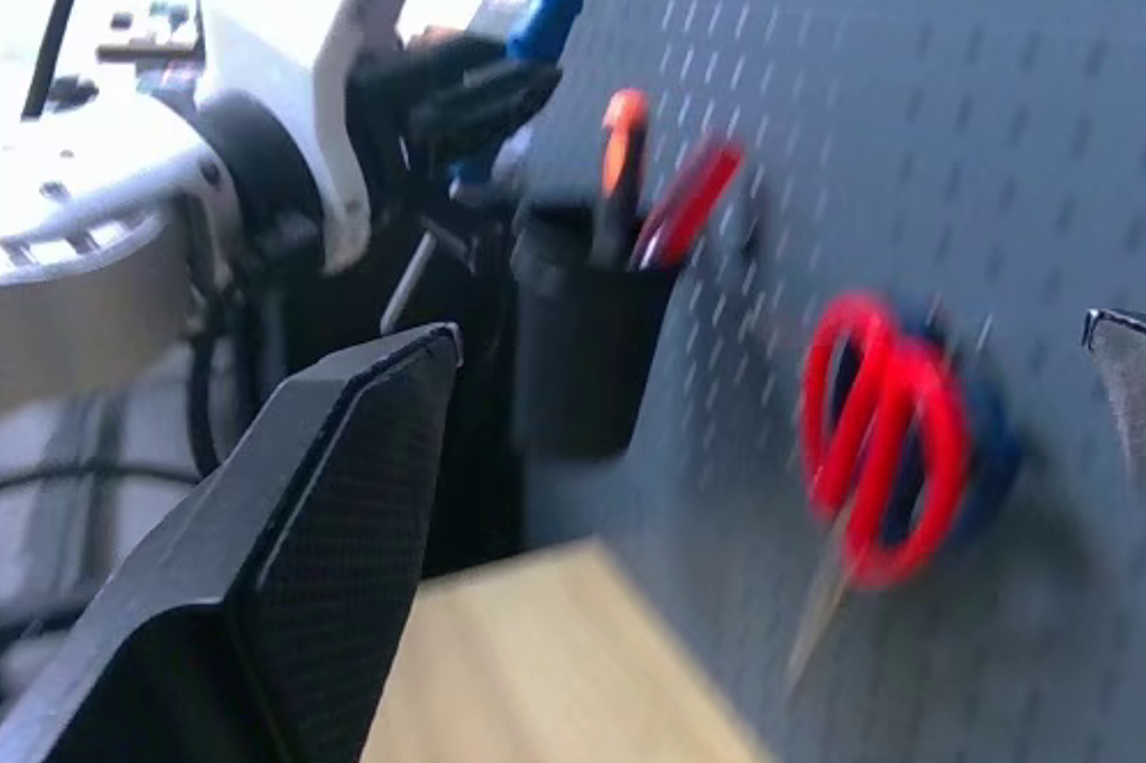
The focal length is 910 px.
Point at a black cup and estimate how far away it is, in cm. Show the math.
Location: (589, 316)
Edges: (517, 322), (656, 342)
Span in pixels = √((656 - 517)² + (342 - 322)²) = 140 px
Real span ≈ 6.6 cm
Depth = focal length × real span / span in pixels = 910 × 6.6 / 140 = 42.9 cm
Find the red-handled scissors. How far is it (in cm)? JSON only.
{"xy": [905, 388], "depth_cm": 29.5}
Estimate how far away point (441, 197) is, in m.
0.301
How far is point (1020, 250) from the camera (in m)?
0.289
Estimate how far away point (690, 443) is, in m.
0.513
